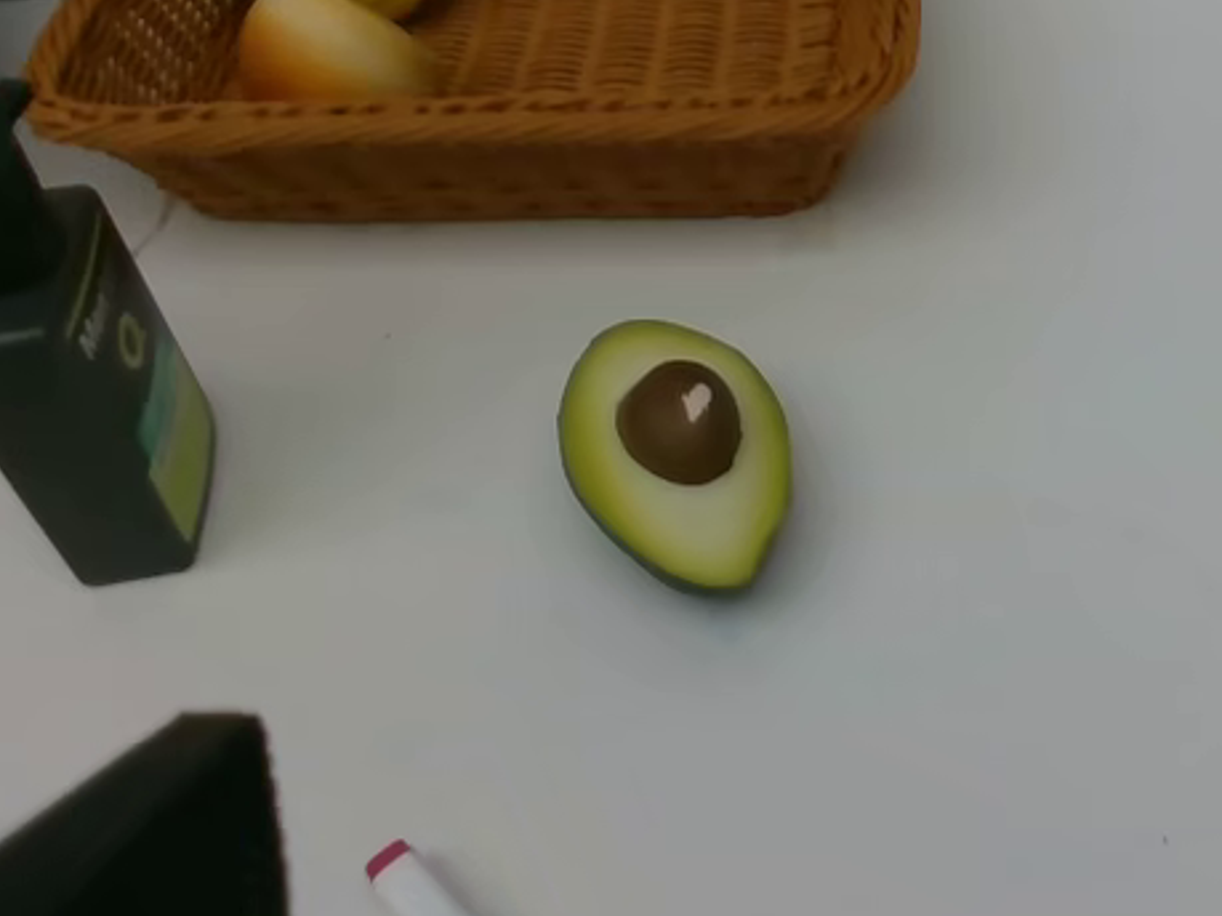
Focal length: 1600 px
Were the halved avocado located at [680, 454] and the tan basket located at [520, 161] placed side by side, the wider one would be the tan basket.
direction to move the dark grey bottle located at [91, 400] to reach the tan basket located at [520, 161], left or right: right
For the halved avocado located at [680, 454] to get to the dark grey bottle located at [91, 400], it must be dragged across the image to the left.
Vertical direction in the photo, the halved avocado located at [680, 454] to the tan basket located at [520, 161]: up.
